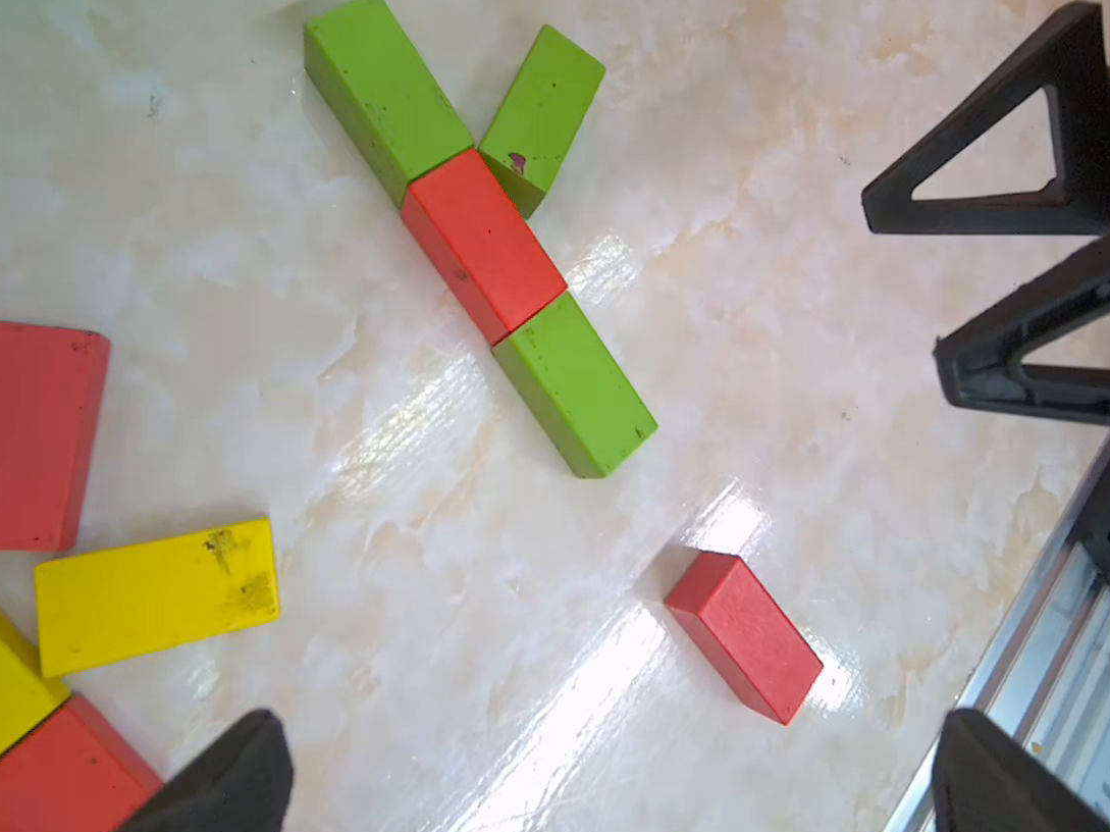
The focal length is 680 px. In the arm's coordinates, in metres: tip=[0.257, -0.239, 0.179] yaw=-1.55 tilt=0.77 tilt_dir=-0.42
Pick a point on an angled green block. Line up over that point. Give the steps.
Angled green block: at (531, 134)
Where the gripper would land: (440, 598)
Error right in the picture ≈ 0.021 m
Error up in the picture ≈ 0.159 m
Picture right, in the arm's axes = (cos(yaw), sin(yaw)) = (cos(-1.55), sin(-1.55)) = (0.021, -1.000)
Picture up, in the arm's axes = (-sin(yaw), cos(yaw)) = (1.000, 0.021)
Move = error right · picture right + error up · picture up = 0.021 · (0.021, -1.000) + 0.159 · (1.000, 0.021) = (0.159, -0.018) m
Goal = tip + move = (0.257, -0.239) + (0.159, -0.018) = (0.416, -0.257) m
Length of the move = √(0.159² + (-0.018)²) = 0.160 m
Lined up already (within 0.02 m)? 0.160 ≥ 0.02, so no
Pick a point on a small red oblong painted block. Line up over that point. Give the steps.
Small red oblong painted block: at (463, 219)
Where the gripper would land: (440, 598)
Error right in the picture ≈ -0.002 m
Error up in the picture ≈ 0.123 m
Picture right, in the arm's axes = (cos(yaw), sin(yaw)) = (cos(-1.55), sin(-1.55)) = (0.021, -1.000)
Picture up, in the arm's axes = (-sin(yaw), cos(yaw)) = (1.000, 0.021)
Move = error right · picture right + error up · picture up = -0.002 · (0.021, -1.000) + 0.123 · (1.000, 0.021) = (0.123, 0.005) m
Goal = tip + move = (0.257, -0.239) + (0.123, 0.005) = (0.380, -0.234) m
Length of the move = √(0.123² + 0.005²) = 0.123 m
Lined up already (within 0.02 m)? 0.123 ≥ 0.02, so no
